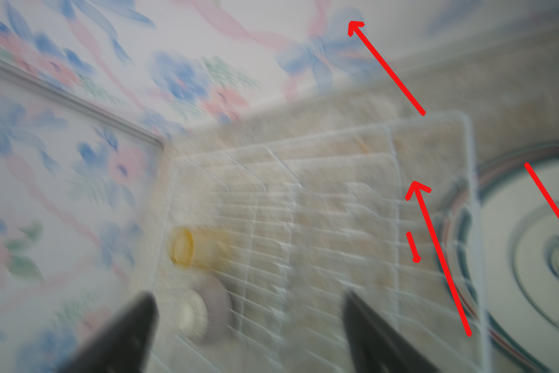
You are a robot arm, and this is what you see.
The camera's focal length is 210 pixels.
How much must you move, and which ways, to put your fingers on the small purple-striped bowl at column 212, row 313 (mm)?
left: 59 millimetres / down: 256 millimetres / forward: 169 millimetres

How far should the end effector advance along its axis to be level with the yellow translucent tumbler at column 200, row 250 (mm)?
221 millimetres

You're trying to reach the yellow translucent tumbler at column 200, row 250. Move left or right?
left

